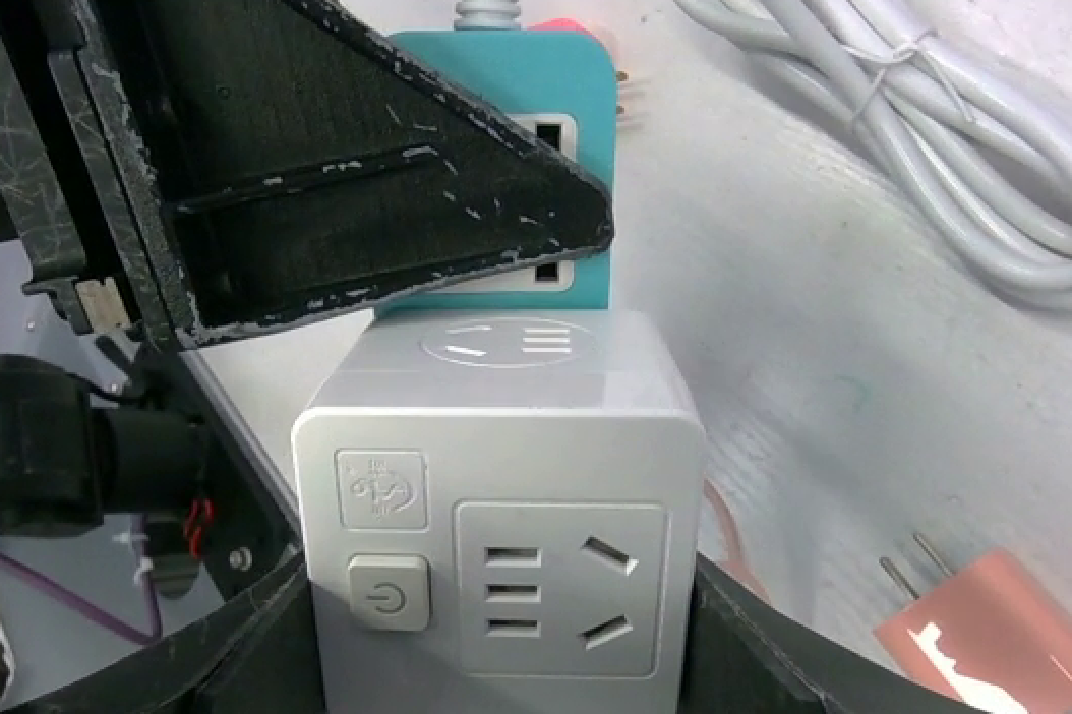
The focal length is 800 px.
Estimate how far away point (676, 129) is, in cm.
29.8
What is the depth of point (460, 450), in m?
0.113
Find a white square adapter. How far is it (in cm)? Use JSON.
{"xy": [501, 462], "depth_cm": 11.3}
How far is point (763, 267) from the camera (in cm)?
27.8
